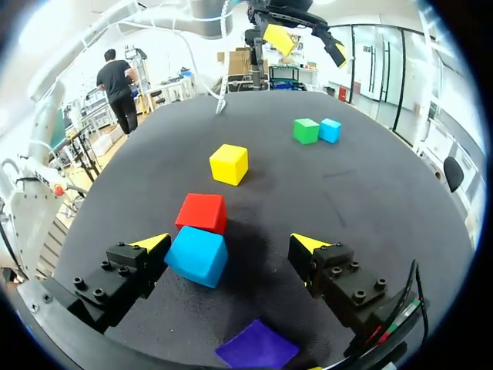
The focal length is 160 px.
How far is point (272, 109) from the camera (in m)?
0.360
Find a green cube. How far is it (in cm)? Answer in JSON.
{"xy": [305, 132], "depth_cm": 21.8}
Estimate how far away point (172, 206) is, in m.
0.157
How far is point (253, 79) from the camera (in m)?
2.148
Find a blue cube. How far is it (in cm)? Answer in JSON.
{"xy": [329, 132], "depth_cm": 22.3}
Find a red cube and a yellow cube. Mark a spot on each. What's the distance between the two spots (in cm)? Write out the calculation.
Red cube: at (202, 211), depth ≈ 11.2 cm
Yellow cube: at (228, 161), depth ≈ 15.6 cm
Difference across the image ≈ 4.3 cm
Depth difference = 15.6 - 11.2 = 4.4 cm
Straight-line distance = √(difference across the image² + depth difference²) = √(4.3² + 4.4²) = 6.2 cm
